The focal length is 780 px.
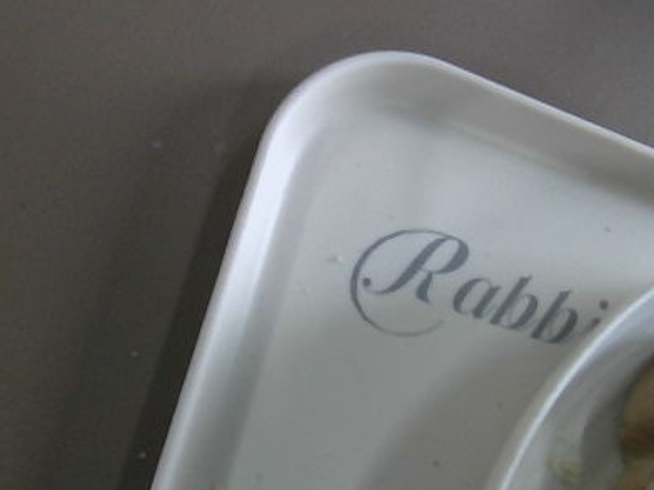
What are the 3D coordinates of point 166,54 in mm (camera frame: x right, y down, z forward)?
(-37, -44, 185)

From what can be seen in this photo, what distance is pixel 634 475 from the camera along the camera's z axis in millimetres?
160

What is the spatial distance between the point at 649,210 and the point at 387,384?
0.088 m

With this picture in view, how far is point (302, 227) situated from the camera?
0.184 m

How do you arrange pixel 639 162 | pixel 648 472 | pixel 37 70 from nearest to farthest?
1. pixel 648 472
2. pixel 37 70
3. pixel 639 162

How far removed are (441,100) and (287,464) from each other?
95 mm

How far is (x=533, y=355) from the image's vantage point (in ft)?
0.626

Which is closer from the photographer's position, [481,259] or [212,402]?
[212,402]

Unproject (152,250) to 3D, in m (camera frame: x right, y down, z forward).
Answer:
(-0.038, 0.001, 0.176)

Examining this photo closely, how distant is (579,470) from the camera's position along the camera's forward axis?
164mm

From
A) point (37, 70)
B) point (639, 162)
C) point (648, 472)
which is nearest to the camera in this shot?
point (648, 472)

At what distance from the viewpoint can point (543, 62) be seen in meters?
0.208

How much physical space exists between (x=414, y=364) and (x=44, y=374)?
0.082 meters

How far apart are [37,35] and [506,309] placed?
0.125 metres

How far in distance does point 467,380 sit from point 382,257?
0.120 ft

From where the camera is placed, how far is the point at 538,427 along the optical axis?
0.165 m

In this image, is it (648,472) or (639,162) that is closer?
(648,472)

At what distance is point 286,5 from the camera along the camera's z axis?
194mm

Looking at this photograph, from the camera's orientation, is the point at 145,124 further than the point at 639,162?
No

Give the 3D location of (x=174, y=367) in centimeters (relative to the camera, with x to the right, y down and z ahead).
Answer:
(-3.3, 2.7, 17.2)

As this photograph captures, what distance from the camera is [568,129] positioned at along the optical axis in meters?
0.198

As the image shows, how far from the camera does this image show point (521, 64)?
0.206 meters

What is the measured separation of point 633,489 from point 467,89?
10.2 cm
